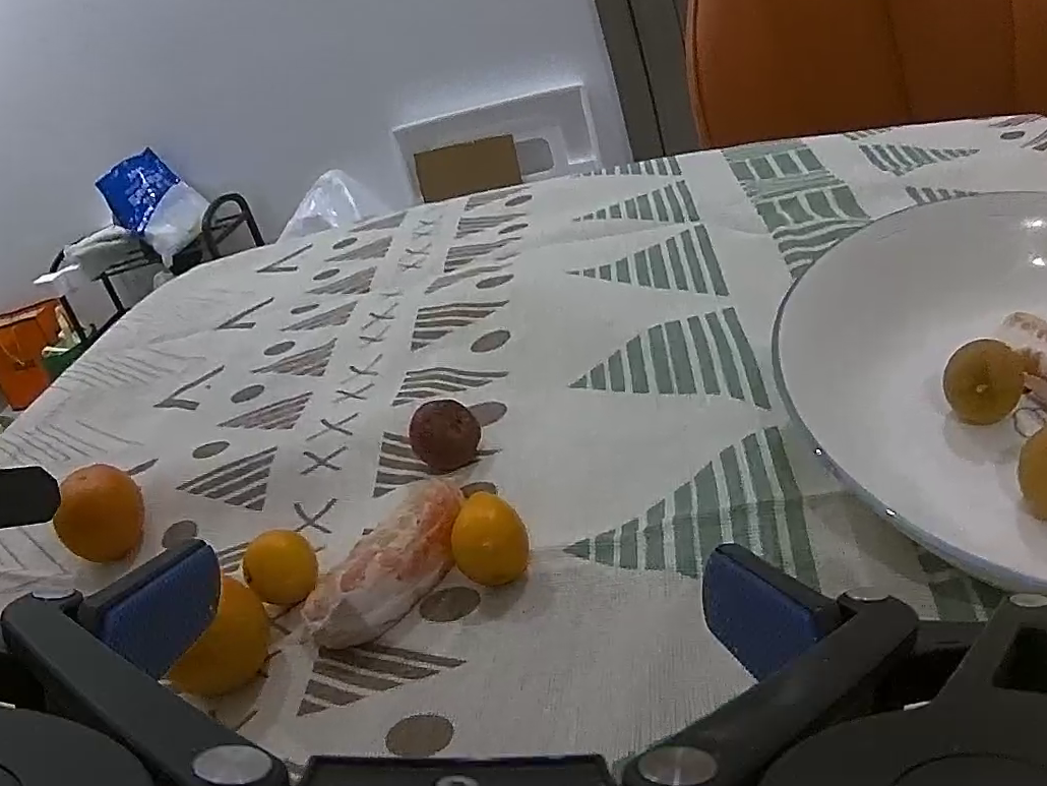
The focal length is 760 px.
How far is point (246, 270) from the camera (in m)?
0.558
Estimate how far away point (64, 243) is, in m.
2.164
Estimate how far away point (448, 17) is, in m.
1.591
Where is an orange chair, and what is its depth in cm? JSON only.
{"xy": [906, 7], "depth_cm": 59.8}
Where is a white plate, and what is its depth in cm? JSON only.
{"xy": [1046, 263], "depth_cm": 22.6}
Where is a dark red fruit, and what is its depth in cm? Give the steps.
Location: (445, 436)
Edges: (407, 437), (481, 437)
Size in pixels = 481 - 407 = 74 px
Real size ~ 2.7 cm
Depth = focal length * real size / size in pixels = 760 * 2.7 / 74 = 27.7 cm
